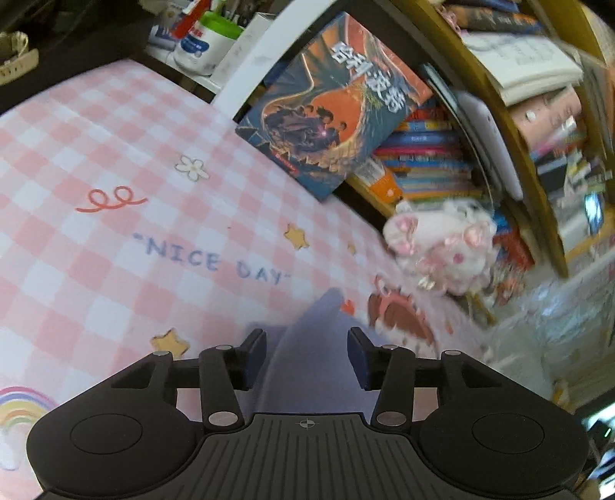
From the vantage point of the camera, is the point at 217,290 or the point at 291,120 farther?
the point at 291,120

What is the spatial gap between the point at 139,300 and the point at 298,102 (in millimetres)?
307

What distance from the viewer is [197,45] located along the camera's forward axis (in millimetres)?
326

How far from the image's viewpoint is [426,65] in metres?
0.349

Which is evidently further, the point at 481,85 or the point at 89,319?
the point at 481,85

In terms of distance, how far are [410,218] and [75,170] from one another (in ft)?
1.412

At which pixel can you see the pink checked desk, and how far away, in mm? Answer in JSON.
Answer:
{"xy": [115, 154], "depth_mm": 204}

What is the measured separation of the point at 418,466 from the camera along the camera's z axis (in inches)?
1.65

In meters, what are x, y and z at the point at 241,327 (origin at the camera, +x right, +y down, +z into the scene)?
(-0.051, 0.049, 0.215)

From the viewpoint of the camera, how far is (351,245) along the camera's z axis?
0.410 meters

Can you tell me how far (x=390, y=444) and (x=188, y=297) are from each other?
0.593 ft

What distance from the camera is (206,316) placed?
198 mm

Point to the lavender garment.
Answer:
(311,346)

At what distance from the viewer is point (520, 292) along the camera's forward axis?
27.01 inches

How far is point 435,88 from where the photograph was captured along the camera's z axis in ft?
1.172

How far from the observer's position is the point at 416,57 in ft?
1.308

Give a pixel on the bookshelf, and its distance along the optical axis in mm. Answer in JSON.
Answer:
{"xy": [442, 162], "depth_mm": 482}

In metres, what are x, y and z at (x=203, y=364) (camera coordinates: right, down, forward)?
(-0.034, 0.032, 0.084)

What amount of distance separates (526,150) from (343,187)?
1.156ft
